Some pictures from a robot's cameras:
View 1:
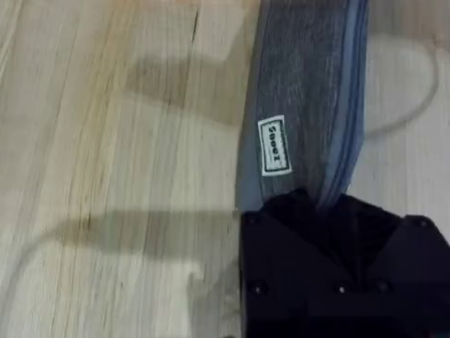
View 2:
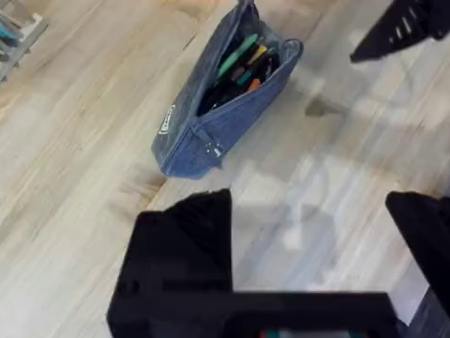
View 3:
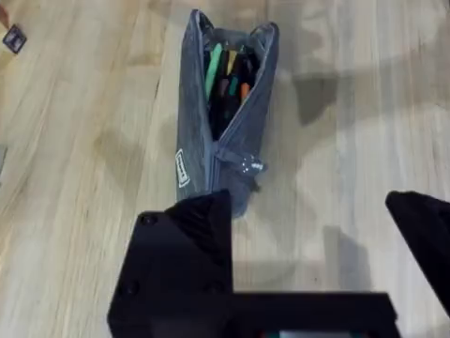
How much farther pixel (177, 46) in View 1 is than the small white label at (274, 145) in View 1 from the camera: 65 millimeters.
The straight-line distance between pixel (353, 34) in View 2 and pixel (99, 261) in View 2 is 467 millimeters.
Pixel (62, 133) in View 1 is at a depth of 255 millimeters.
